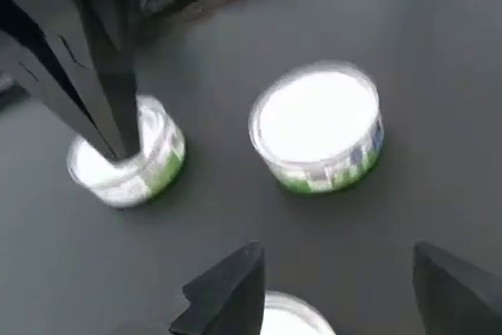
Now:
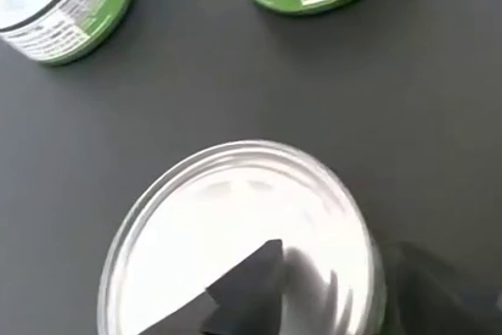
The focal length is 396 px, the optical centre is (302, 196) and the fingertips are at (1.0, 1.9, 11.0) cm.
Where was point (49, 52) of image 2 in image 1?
[122, 200]
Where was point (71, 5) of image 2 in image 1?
[145, 172]
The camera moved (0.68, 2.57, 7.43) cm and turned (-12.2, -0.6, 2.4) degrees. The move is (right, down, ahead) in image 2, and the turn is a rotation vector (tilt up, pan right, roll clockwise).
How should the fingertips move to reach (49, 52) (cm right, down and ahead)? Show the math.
Same point in image 1: (122, 200)
Lens distortion: small
With the camera's turn undone = (122, 200) rotated by (12.2, 0.6, -2.4) degrees = (122, 122)
Disparity in x = 122 - 49 = 73 px
Pixels from centre = 122 - 302 = -180 px
Depth = (focal length * move right - pixels from centre * move ahead) / disparity = (396 * 0.68 - (-180) * 7.43) / 73 = (269.28 - (-1337.4)) / 73 = 1606.68 / 73 = 22.0 cm
Right of the camera ~ -14.2 cm
Down from the camera ~ -8.1 cm
From the fingertips = (right, down, depth) - fingertips = (-14.2, -8.1, 22.0) - (1.0, 1.9, 11.0) = (-15.2, -10.0, 11.0) cm
Would closing now pinch that exact spot? no
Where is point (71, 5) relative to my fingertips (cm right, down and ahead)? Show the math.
Same point in image 1: (145, 172)
Lens distortion: small
With the camera's turn undone = (145, 172) rotated by (12.2, 0.6, -2.4) degrees = (142, 92)
Disparity in y = 92 - 5 = 87 px
Pixels from centre = 92 - 196 = -104 px
Depth = (focal length * move down - pixels from centre * move ahead) / disparity = (396 * 2.57 - (-104) * 7.43) / 87 = (1017.72 - (-772.72)) / 87 = 1790.44 / 87 = 20.6 cm
Right of the camera ~ -12.2 cm
Down from the camera ~ -10.1 cm
From the fingertips = (right, down, depth) - fingertips = (-12.2, -10.1, 20.6) - (1.0, 1.9, 11.0) = (-13.2, -12.0, 9.6) cm
Would closing now pinch that exact spot? no
